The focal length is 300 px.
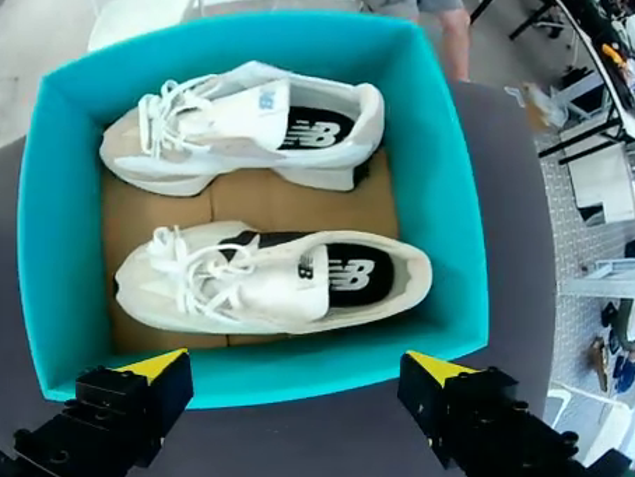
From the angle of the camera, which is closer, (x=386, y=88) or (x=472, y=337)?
(x=472, y=337)

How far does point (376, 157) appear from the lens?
1.118 ft

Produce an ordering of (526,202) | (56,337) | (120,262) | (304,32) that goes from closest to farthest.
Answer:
(56,337)
(304,32)
(120,262)
(526,202)

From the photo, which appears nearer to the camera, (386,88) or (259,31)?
(259,31)

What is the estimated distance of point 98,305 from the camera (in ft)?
0.825

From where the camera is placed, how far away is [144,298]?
22.5cm

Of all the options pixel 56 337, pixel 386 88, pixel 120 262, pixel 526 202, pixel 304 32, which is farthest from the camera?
pixel 526 202

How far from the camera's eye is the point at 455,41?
0.942m

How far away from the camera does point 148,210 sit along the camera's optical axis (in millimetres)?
292

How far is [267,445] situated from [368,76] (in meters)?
0.464

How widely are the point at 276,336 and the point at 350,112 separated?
0.803 ft

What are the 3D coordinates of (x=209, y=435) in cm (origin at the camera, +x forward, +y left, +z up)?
(28.2, 12.9, -24.1)

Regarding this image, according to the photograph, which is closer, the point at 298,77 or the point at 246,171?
the point at 298,77

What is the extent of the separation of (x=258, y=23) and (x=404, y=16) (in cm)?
80.4

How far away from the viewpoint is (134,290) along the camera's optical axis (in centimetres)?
22.6

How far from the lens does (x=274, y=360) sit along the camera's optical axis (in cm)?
23.7

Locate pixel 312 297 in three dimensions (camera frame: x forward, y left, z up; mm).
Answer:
(209, 3, -42)

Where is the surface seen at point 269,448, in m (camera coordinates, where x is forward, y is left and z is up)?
(0.293, 0.055, -0.258)

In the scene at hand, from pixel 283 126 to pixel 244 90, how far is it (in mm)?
58

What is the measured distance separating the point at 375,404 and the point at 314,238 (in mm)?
241

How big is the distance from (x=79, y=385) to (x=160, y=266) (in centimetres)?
16.7

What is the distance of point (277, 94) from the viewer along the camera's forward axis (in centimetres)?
21.5

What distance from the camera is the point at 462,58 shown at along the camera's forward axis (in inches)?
39.71
